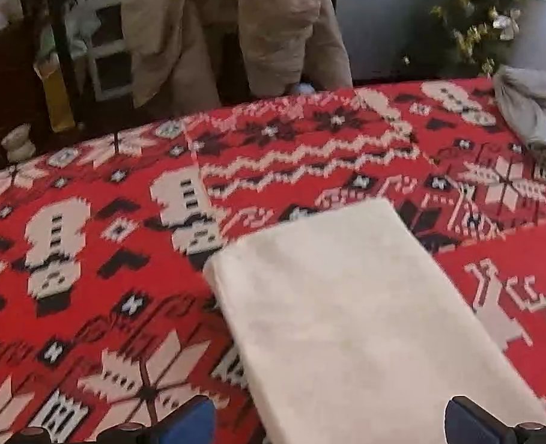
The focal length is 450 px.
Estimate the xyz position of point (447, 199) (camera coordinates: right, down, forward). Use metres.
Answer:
(0.158, -0.024, 0.390)

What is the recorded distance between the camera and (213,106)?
125.1cm

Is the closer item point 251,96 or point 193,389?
point 193,389

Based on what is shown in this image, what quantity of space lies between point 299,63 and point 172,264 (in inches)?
36.64

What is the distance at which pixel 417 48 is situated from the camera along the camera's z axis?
5.220 feet

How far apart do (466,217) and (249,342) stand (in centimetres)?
24.2

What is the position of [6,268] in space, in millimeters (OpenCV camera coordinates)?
(-241, 31, 349)

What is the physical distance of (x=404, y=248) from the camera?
0.277 meters

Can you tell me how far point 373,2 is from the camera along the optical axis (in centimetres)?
150.7

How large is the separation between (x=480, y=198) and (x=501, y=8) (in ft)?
4.262

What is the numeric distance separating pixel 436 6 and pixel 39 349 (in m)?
1.654

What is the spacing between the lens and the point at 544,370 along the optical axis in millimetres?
250

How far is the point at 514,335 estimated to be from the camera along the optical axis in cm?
27.4

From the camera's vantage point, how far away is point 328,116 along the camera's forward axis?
0.517 m

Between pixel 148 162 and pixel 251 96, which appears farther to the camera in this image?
pixel 251 96

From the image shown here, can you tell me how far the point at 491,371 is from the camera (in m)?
0.208

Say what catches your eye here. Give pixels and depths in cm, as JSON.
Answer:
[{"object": "soft white cloth", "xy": [363, 349], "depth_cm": 22.3}]

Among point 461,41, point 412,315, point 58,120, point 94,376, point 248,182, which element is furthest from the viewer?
point 58,120
